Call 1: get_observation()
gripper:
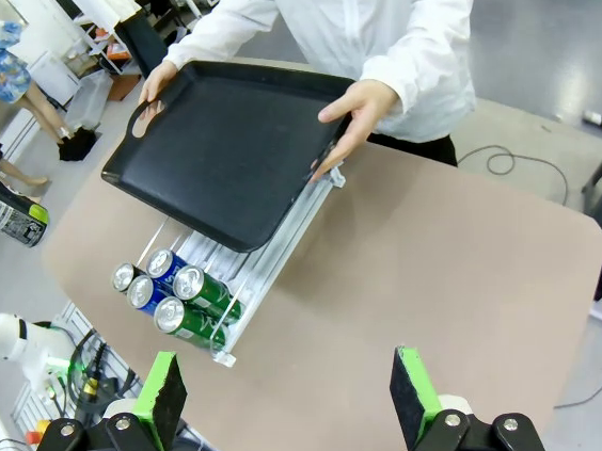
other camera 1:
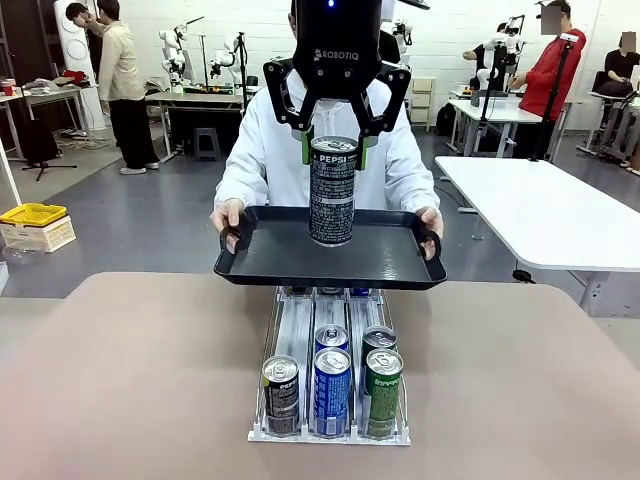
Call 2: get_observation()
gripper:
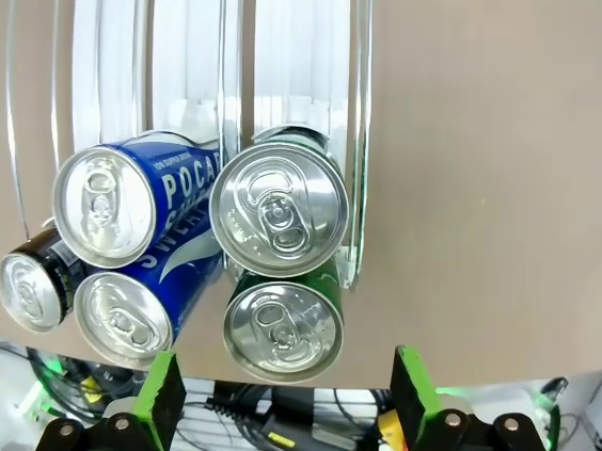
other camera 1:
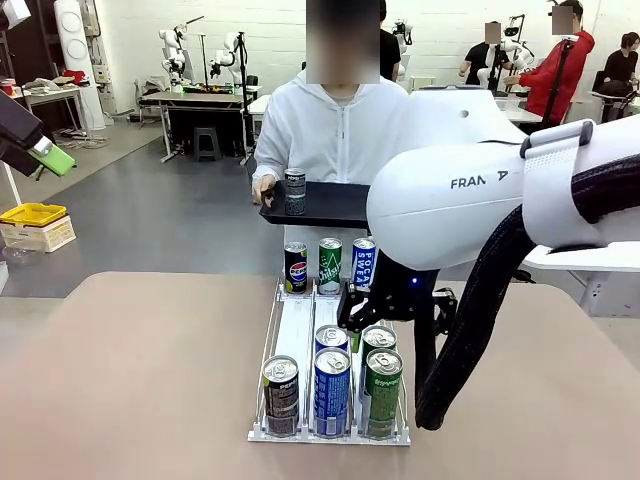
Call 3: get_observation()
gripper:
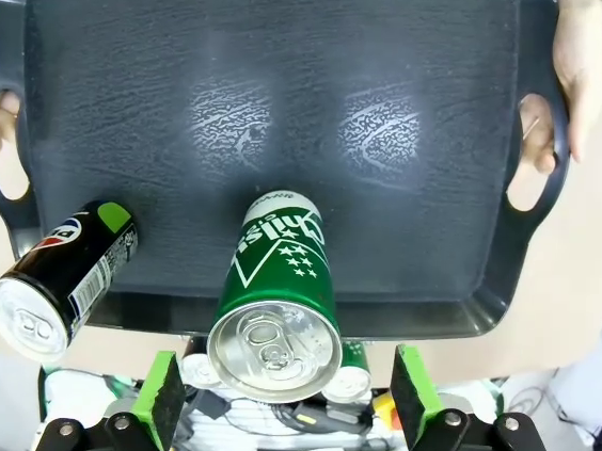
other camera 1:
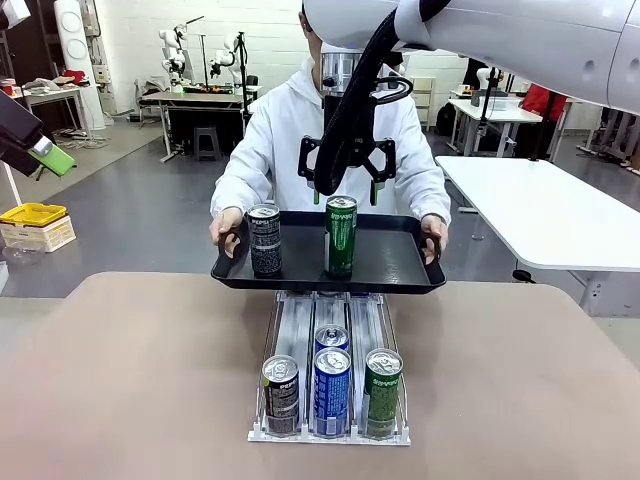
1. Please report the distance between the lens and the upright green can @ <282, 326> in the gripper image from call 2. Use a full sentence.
The z-distance from the camera to the upright green can @ <282, 326> in the gripper image from call 2 is 15.6 cm.
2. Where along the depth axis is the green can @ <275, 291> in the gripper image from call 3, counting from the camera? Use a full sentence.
From the lens, the green can @ <275, 291> in the gripper image from call 3 is about 15.6 cm away.
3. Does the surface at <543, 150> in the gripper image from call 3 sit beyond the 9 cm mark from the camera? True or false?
True.
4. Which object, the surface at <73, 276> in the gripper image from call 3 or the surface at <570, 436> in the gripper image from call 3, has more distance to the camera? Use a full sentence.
Looking at the surface at <73, 276> in the gripper image from call 3 and the surface at <570, 436> in the gripper image from call 3, the one further back is the surface at <570, 436> in the gripper image from call 3.
